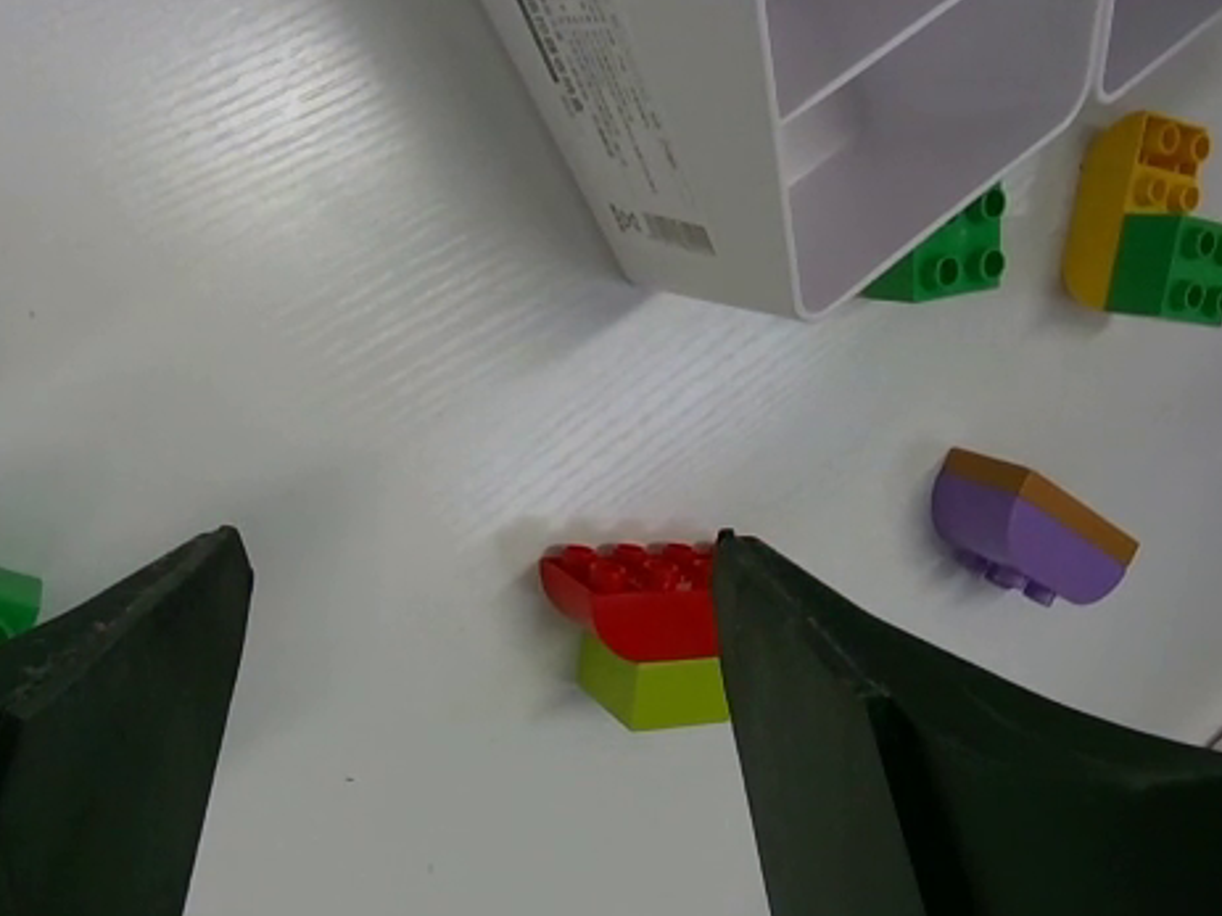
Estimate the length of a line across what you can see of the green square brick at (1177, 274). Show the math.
Physical size ≈ 3.0 cm
Endpoints: (1171, 317), (1186, 218)
Size in pixels = √((1186 − 1171)² + (317 − 218)²) = 100 px
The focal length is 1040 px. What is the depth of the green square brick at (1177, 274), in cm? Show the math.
Depth = focal length × physical size ÷ size in pixels = 1040 × 3.0 ÷ 100 = 31.2 cm
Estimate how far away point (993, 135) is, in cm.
24.7
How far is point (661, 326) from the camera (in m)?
0.285
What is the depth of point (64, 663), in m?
0.096
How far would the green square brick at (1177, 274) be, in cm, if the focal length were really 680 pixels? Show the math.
Depth = focal length × physical size ÷ size in pixels = 680 × 3.0 ÷ 100 = 20.4 cm
